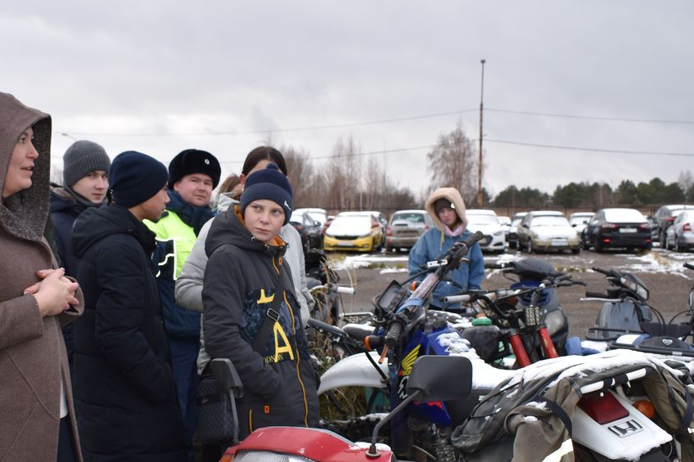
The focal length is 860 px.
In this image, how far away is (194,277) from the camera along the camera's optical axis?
4.29 meters

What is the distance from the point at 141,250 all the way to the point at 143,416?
0.66m

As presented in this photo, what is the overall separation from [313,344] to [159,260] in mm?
2502

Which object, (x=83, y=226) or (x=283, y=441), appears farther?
(x=83, y=226)

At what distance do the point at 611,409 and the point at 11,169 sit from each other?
90.1 inches

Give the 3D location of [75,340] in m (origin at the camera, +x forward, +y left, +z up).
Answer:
(3.43, 1.11, -0.45)

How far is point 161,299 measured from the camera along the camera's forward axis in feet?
13.8

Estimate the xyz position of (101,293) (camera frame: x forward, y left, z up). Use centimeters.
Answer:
(332, 97, -24)

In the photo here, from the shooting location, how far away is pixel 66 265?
4.22 m

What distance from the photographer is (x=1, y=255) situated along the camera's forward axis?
241 centimetres

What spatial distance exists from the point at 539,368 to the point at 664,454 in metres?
0.52

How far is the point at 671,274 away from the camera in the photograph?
64.4 feet

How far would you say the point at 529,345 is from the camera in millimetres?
4833

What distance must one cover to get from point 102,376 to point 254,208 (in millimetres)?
911

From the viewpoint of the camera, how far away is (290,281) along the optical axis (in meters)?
3.78

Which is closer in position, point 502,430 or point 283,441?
point 283,441

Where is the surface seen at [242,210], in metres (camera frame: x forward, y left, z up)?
(3.58, 0.44, 0.08)

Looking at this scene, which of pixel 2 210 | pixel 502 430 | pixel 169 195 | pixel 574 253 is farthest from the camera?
pixel 574 253

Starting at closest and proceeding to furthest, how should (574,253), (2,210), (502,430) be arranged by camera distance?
(2,210) → (502,430) → (574,253)

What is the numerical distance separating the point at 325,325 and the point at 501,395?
1.53 meters

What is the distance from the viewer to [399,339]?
440 centimetres

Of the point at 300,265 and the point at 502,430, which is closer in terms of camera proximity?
the point at 502,430

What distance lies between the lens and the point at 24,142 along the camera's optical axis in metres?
2.49
